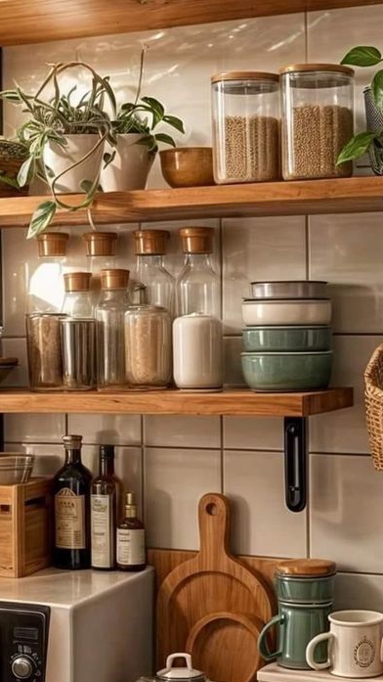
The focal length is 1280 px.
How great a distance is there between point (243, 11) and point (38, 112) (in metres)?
0.39

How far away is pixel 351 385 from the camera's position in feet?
7.02

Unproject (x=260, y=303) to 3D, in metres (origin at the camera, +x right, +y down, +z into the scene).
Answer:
(0.11, -0.06, 2.00)

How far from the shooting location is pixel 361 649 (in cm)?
199

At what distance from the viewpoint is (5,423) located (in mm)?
2399

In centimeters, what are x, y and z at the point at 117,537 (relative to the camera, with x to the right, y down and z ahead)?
(-13, 34, 220)

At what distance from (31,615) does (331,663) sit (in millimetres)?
479

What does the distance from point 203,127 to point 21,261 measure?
0.43 m

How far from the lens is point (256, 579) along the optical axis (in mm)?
2176

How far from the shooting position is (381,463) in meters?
1.93

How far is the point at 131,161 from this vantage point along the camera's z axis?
213 cm

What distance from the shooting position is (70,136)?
6.82 ft

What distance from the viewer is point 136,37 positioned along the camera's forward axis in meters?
2.30

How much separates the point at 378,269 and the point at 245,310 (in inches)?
10.0

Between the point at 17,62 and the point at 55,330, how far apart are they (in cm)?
55

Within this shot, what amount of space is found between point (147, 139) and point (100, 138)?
95mm

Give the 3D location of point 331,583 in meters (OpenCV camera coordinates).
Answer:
(0.23, 0.39, 2.08)

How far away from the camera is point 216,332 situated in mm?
2068
